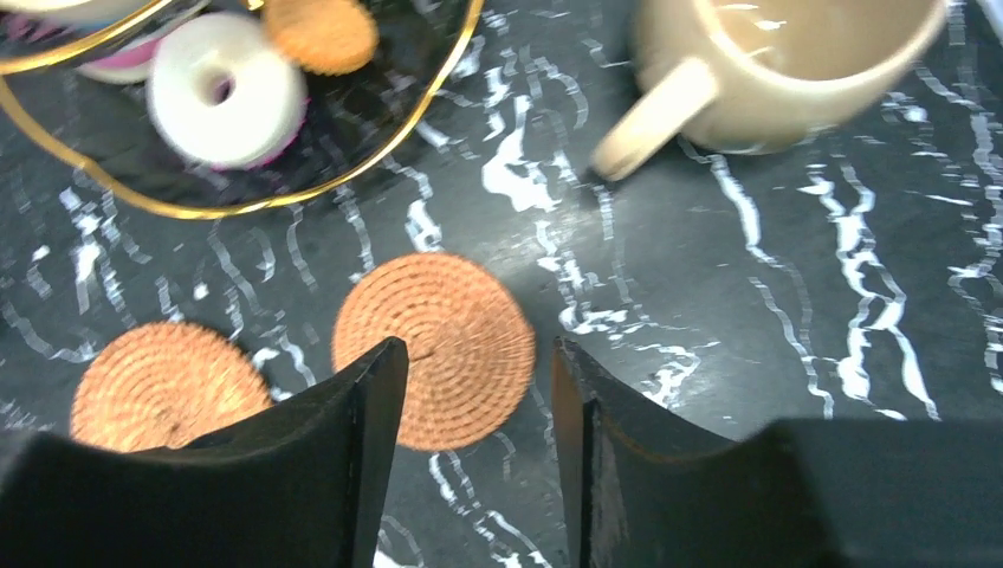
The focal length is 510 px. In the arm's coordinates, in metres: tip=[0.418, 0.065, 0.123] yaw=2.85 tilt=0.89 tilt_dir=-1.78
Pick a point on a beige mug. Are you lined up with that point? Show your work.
Beige mug: at (761, 70)
Where the gripper would land, going straight down: (502, 326)
Error right in the image: about 0.089 m
Error up in the image: about 0.088 m
Image right, in the arm's axes = (cos(yaw), sin(yaw)) = (cos(2.85), sin(2.85)) = (-0.958, 0.287)
Image up, in the arm's axes = (-sin(yaw), cos(yaw)) = (-0.287, -0.958)
Move = error right * image right + error up * image up = 0.089 * (-0.958, 0.287) + 0.088 * (-0.287, -0.958) = (-0.111, -0.059) m
Goal = tip + move = (0.418, 0.065) + (-0.111, -0.059) = (0.307, 0.006) m
Distance to move = sqrt((-0.111)^2 + (-0.059)^2) = 0.126 m
Lined up (within 0.02 m)? 0.126 >= 0.02, so no
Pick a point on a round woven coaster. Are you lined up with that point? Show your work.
Round woven coaster: at (429, 298)
Where the gripper would land, going straight down: (502, 326)
Error right in the image: about -0.037 m
Error up in the image: about 0.014 m
Image right, in the arm's axes = (cos(yaw), sin(yaw)) = (cos(2.85), sin(2.85)) = (-0.958, 0.287)
Image up, in the arm's axes = (-sin(yaw), cos(yaw)) = (-0.287, -0.958)
Move = error right * image right + error up * image up = -0.037 * (-0.958, 0.287) + 0.014 * (-0.287, -0.958) = (0.031, -0.024) m
Goal = tip + move = (0.418, 0.065) + (0.031, -0.024) = (0.449, 0.041) m
Distance to move = sqrt(0.031^2 + (-0.024)^2) = 0.039 m
Lined up (within 0.02 m)? 0.039 >= 0.02, so no
